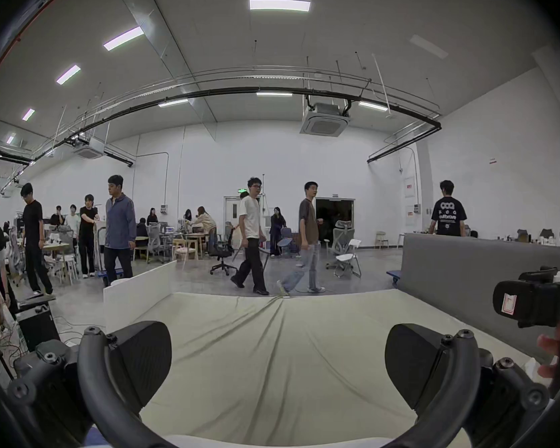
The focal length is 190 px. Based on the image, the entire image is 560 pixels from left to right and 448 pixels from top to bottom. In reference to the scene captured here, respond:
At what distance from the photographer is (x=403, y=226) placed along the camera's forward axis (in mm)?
7317

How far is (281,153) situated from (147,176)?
19.197 ft

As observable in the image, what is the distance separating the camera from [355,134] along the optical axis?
7.305 meters

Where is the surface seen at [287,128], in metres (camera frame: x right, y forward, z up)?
(0.309, 7.222, 3.936)

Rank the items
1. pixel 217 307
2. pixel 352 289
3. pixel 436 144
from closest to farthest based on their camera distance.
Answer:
pixel 217 307
pixel 352 289
pixel 436 144

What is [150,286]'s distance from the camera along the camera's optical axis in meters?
1.019

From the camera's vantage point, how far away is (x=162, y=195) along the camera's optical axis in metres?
6.894

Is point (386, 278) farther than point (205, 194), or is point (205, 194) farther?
point (205, 194)

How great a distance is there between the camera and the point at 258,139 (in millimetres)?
7172

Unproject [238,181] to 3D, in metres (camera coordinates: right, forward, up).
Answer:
(-1.605, 7.129, 1.653)

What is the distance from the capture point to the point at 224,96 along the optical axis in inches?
211.42

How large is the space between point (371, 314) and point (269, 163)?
6.878 metres

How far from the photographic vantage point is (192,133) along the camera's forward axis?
6992mm

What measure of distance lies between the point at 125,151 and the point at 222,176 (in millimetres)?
4984

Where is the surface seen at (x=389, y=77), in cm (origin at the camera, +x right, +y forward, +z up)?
(309.7, 377.5, 421.3)

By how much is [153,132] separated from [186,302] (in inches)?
352.66

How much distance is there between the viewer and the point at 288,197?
23.688ft

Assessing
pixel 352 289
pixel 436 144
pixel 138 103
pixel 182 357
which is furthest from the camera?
pixel 436 144

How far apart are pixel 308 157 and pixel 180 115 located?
17.965 ft

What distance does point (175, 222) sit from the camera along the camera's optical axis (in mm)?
6931

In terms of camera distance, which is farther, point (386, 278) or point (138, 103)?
point (138, 103)

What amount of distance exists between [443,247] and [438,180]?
7.273 m

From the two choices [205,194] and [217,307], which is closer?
[217,307]
